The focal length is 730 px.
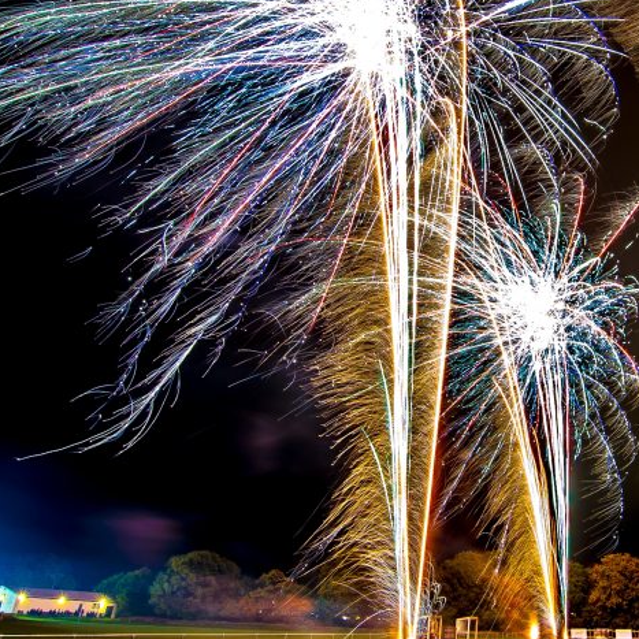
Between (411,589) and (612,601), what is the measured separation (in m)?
69.6

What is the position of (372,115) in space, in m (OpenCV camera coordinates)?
(1.06, -4.05, 14.20)

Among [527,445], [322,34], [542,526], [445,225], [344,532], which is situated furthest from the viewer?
[542,526]

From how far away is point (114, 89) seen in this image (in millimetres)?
10786

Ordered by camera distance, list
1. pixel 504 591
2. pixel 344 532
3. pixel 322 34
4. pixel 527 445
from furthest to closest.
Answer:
pixel 504 591 → pixel 527 445 → pixel 344 532 → pixel 322 34

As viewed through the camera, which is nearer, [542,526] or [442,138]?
[442,138]

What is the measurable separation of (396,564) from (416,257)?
337 inches

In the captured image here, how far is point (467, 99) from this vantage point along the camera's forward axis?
14024mm

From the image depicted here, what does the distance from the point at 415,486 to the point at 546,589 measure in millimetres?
21288

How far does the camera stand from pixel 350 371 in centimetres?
1945

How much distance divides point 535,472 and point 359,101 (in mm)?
19349

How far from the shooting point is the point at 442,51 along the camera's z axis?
13360 millimetres

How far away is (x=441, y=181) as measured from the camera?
17.0 m

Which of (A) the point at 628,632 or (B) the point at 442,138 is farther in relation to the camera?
(A) the point at 628,632

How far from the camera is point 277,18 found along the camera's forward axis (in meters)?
11.5

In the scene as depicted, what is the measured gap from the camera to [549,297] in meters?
18.7

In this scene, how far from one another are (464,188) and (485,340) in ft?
17.0

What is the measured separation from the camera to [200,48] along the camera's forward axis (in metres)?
11.1

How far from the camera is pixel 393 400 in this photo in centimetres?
1873

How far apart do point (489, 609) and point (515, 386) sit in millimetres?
60463

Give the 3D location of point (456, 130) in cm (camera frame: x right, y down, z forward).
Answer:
(291, -401, 1513)

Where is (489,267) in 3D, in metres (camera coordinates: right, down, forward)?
(4.29, -1.32, 18.16)
